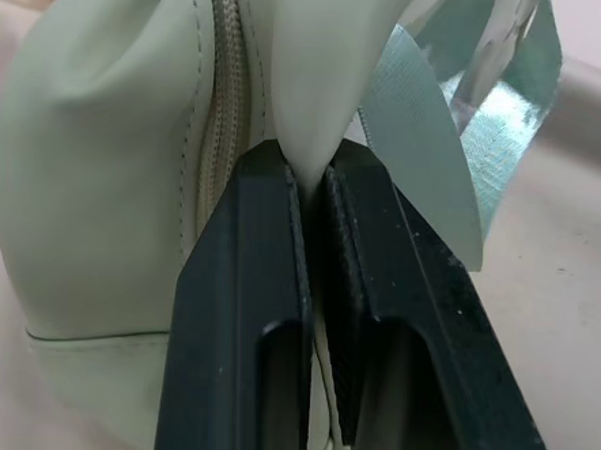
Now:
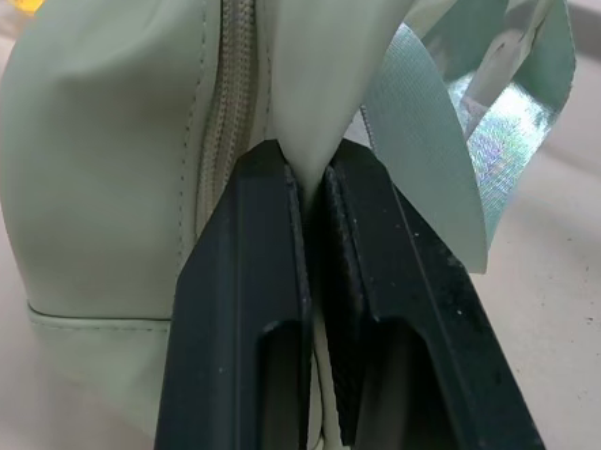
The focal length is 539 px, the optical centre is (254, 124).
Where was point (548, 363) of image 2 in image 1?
[524, 304]
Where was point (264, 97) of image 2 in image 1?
moved
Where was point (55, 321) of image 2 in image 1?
moved
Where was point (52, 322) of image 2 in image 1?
moved
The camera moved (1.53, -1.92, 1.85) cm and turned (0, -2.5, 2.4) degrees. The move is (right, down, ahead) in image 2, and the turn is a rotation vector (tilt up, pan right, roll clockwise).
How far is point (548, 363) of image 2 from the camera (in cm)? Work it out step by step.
In image 1: (524, 304)
Lens distortion: small
With the camera's turn undone = (524, 304) rotated by (0, 2.5, -2.4) degrees = (562, 296)
Shift in y = 296 − 363 = -67 px
Pixels from centre = 296 − 124 = 172 px
Depth = (focal length × move down − pixels from centre × move ahead) ÷ shift = (539 × (-1.92) − 172 × 1.85) ÷ (-67) = (-1034.88 − 318.2) ÷ (-67) = -1353.08 ÷ (-67) = 20.2 cm
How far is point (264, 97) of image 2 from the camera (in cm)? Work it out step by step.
In image 1: it moved, so can't triangulate
Depth ≈ 9.9 cm
